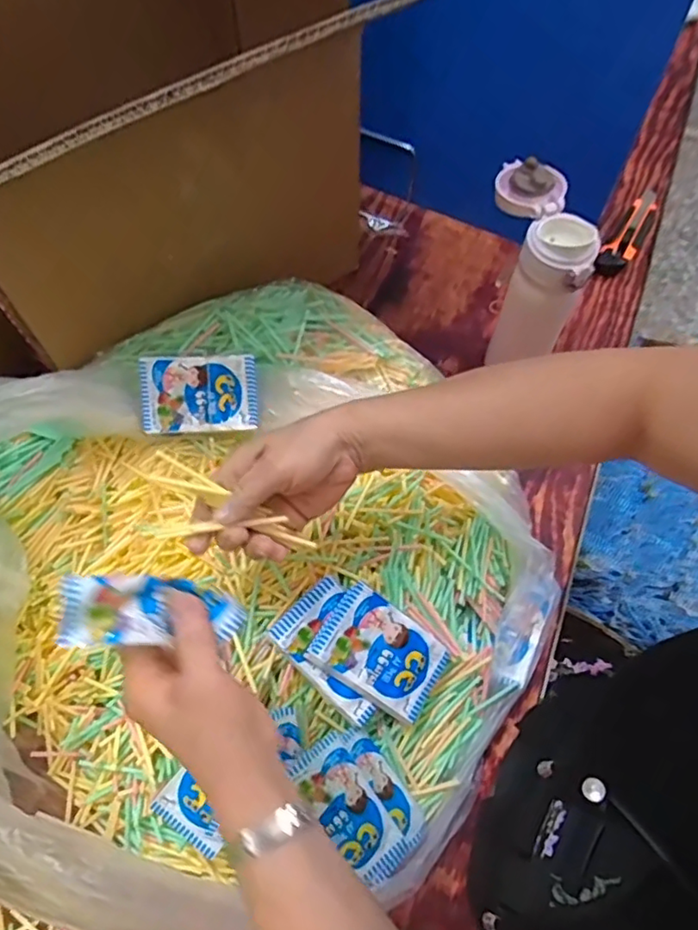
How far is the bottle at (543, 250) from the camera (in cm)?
61.4
